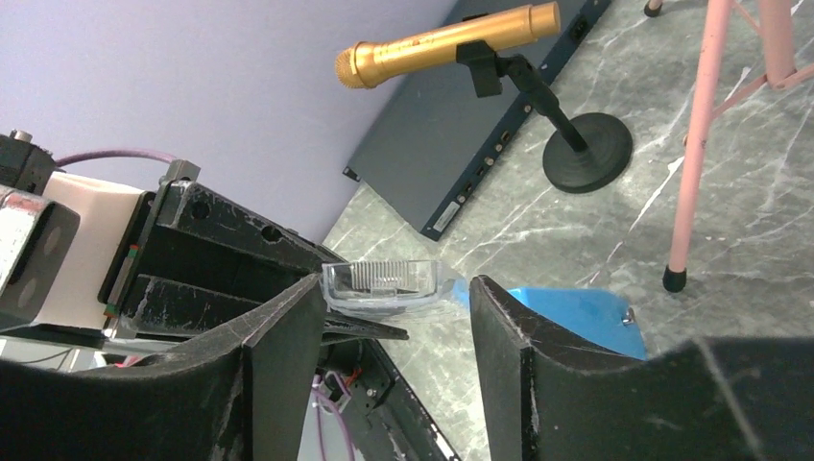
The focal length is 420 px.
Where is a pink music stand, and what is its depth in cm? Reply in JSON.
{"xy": [773, 29], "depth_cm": 33.2}
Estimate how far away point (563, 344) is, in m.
0.081
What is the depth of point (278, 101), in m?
0.725
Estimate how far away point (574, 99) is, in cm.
57.6
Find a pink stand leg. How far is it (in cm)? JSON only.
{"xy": [707, 84], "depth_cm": 29.7}
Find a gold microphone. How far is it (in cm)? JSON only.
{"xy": [371, 62], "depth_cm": 42.8}
